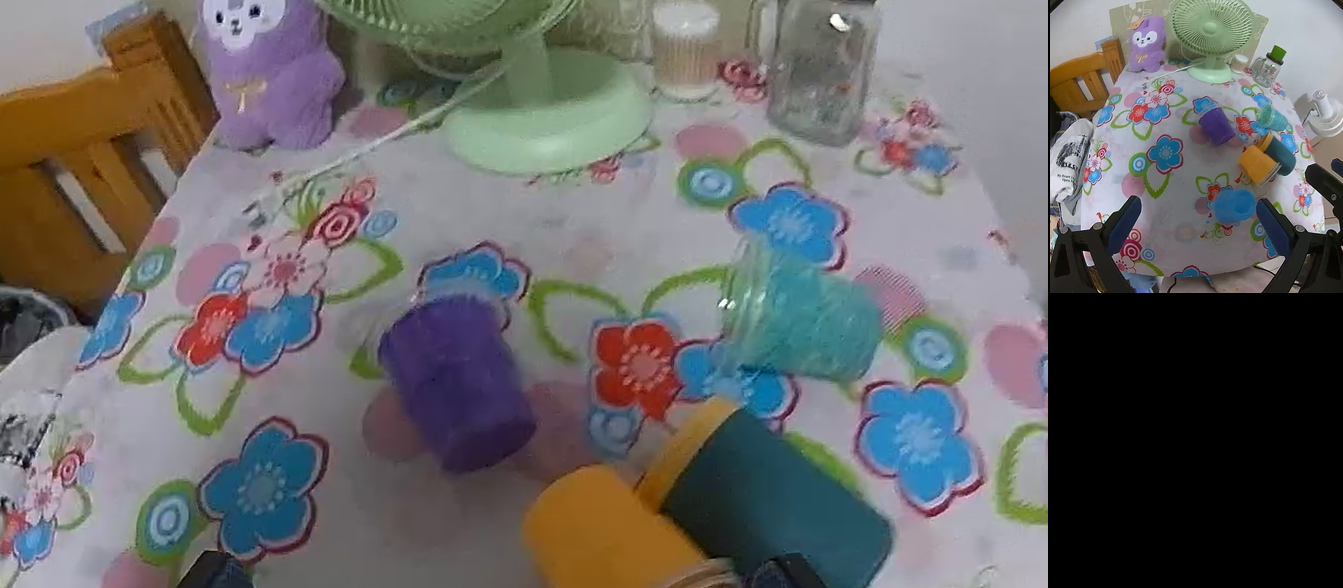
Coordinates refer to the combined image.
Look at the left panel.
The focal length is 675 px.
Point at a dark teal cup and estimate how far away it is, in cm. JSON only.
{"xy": [779, 505], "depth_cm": 26.1}
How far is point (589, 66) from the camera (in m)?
0.535
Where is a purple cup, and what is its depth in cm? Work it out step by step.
Pixel: (458, 385)
Edge pixels: (404, 410), (514, 353)
Apparent size = √((514 − 404)² + (410 − 353)²) = 124 px
True size ≈ 6.2 cm
Distance from the camera = focal length × true size ÷ apparent size = 675 × 6.2 ÷ 124 = 33.8 cm
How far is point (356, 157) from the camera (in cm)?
55.0
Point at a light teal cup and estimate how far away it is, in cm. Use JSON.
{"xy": [802, 320], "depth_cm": 31.2}
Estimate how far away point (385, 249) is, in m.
0.474
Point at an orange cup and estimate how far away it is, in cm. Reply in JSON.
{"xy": [612, 571], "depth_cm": 25.0}
